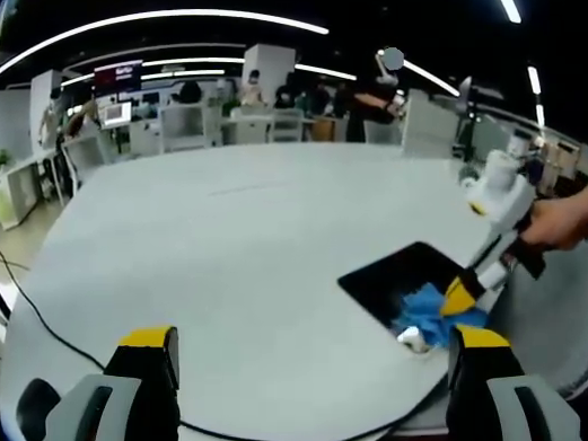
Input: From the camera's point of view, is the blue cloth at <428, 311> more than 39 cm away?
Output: nope
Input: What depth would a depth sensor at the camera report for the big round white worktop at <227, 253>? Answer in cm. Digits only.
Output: 37.1
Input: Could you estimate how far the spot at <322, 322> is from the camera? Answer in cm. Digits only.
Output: 26.0
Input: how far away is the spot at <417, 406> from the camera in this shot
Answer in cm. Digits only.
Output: 15.6
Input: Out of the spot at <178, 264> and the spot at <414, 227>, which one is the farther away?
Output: spot at <414, 227>
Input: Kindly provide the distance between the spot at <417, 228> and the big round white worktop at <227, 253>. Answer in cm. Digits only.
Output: 40.1
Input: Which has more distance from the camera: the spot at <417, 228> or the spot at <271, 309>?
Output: spot at <417, 228>
